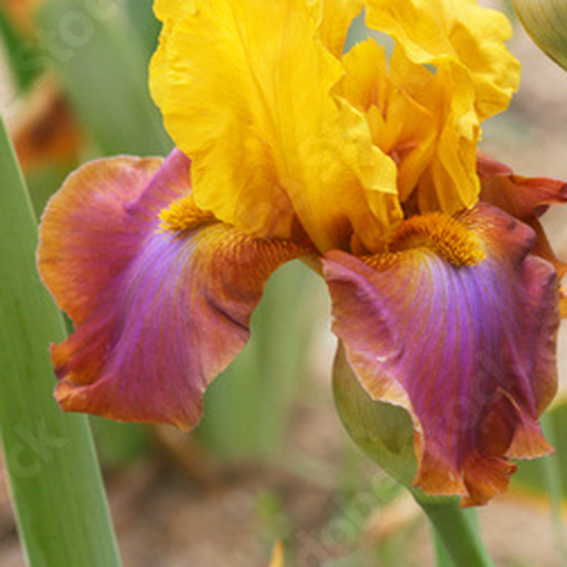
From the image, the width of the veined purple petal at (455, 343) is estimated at 1.9 inches.
